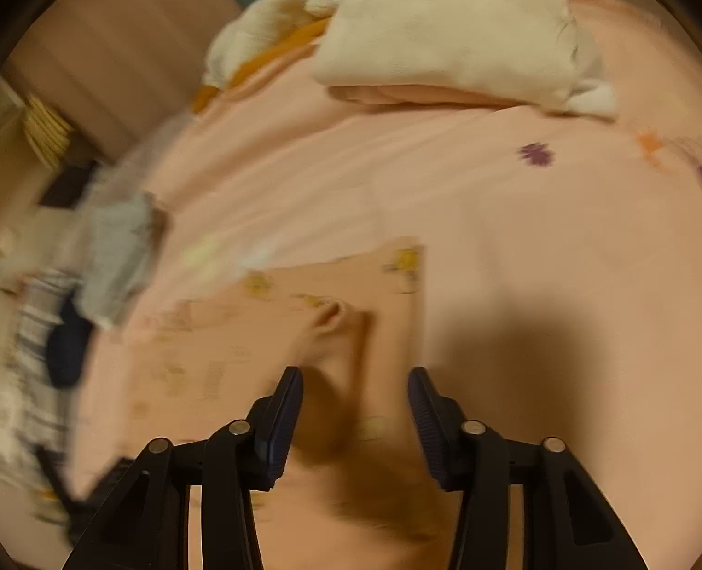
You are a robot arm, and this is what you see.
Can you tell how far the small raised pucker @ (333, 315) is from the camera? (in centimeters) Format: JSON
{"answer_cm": 15.8}
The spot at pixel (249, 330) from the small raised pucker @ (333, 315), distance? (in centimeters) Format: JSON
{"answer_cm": 7.8}
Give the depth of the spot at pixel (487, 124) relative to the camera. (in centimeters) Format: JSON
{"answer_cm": 18.3}
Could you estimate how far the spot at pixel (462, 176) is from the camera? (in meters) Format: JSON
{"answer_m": 0.175}
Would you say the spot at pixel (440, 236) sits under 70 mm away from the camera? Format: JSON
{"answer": false}
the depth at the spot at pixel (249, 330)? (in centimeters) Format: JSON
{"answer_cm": 19.8}
